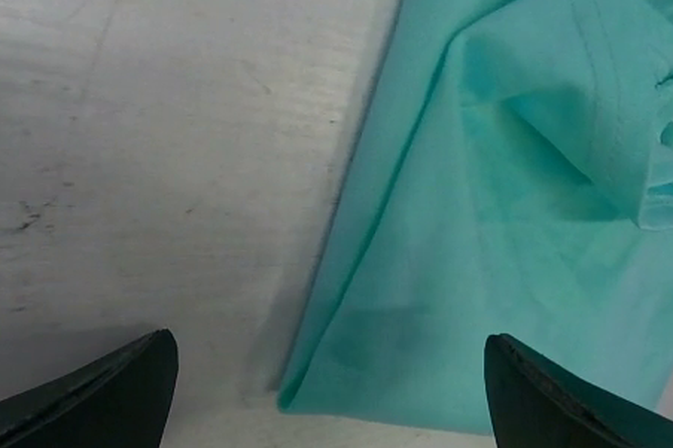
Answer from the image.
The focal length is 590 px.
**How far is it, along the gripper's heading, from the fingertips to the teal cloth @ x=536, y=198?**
Estimated 7.7 centimeters.

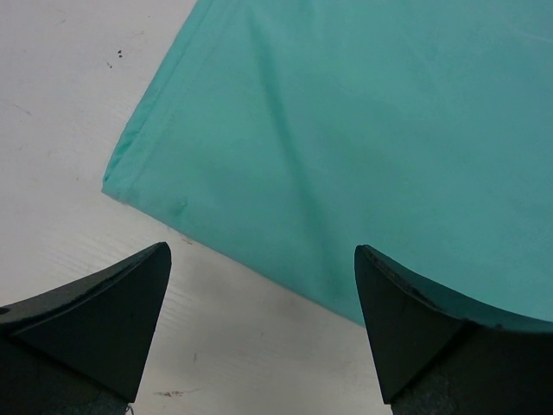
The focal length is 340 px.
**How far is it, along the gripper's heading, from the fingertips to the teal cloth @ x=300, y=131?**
Estimated 11.7 centimeters.

